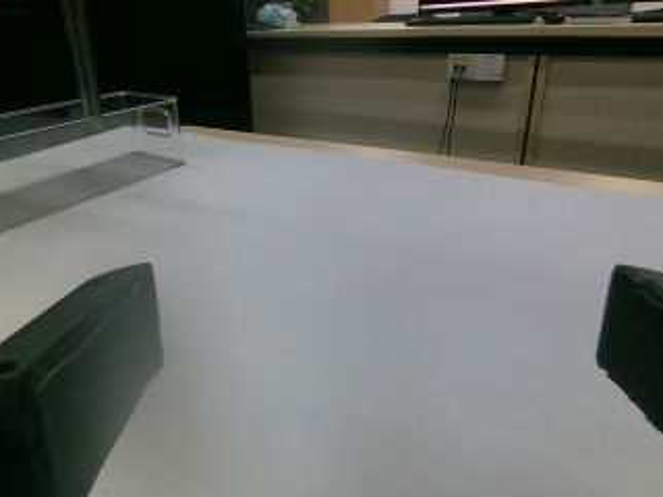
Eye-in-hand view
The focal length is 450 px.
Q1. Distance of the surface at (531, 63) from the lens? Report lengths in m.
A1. 1.36 m.

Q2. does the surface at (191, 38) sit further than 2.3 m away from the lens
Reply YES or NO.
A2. NO.

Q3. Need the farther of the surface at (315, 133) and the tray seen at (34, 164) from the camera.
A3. The surface at (315, 133).

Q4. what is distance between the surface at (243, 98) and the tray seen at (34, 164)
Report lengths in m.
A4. 1.17 m.

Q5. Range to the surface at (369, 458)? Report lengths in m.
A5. 0.18 m.

